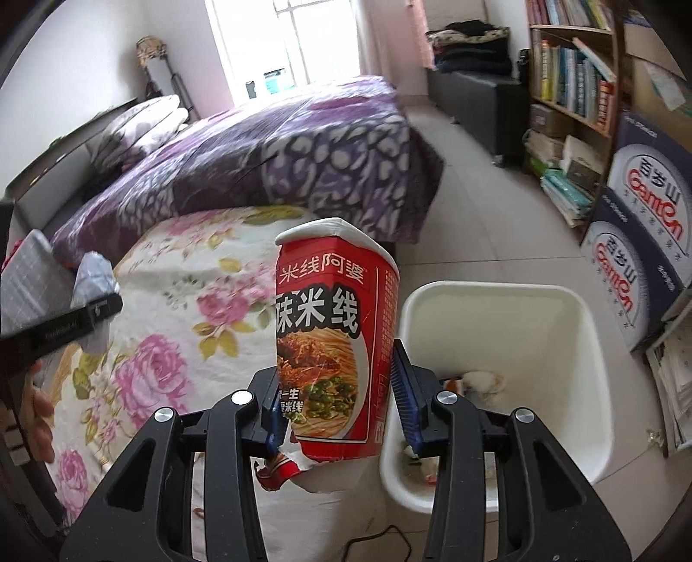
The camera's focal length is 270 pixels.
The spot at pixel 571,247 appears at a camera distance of 59.7 centimetres.
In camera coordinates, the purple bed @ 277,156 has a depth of 46.6 centimetres.
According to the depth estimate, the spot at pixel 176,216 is 54.7 centimetres from the camera.
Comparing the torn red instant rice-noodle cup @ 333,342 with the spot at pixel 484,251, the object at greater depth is the spot at pixel 484,251.
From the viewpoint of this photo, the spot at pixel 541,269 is 57.6 centimetres away.
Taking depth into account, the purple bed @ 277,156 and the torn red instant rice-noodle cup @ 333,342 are 48.5 centimetres apart.
